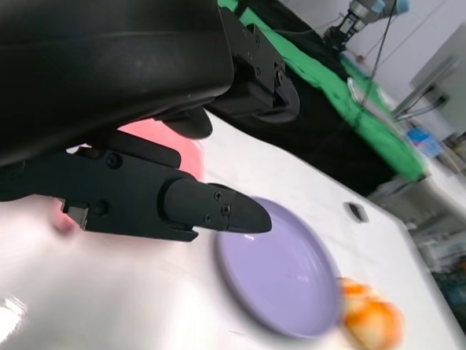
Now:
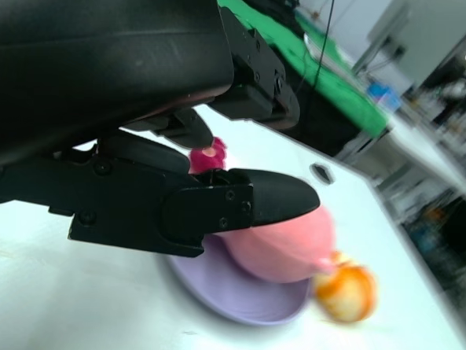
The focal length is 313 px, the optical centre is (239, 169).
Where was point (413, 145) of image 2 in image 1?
[450, 193]
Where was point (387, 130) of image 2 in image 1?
[424, 175]
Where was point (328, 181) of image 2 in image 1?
[360, 219]
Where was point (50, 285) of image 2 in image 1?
[136, 274]
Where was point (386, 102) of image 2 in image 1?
[425, 148]
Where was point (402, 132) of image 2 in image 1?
[439, 179]
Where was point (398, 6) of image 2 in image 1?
[443, 56]
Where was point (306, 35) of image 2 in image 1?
[351, 78]
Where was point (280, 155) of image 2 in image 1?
[318, 190]
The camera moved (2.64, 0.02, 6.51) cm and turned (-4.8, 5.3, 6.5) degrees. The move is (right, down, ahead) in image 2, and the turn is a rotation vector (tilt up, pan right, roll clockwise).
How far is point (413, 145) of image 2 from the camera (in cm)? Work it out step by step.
In image 1: (450, 193)
Lens distortion: small
With the camera's turn undone = (450, 193) rotated by (4.8, -5.3, -6.5) degrees = (410, 145)
Shift in x = 410 - 413 = -3 px, too small to triangulate
Estimated depth ≈ 137.0 cm
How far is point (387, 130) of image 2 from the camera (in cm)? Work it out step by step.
In image 1: (424, 175)
Lens distortion: small
With the camera's turn undone = (424, 175) rotated by (4.8, -5.3, -6.5) degrees = (386, 131)
Shift in x = 386 - 387 = -1 px, too small to triangulate
Estimated depth ≈ 109.5 cm
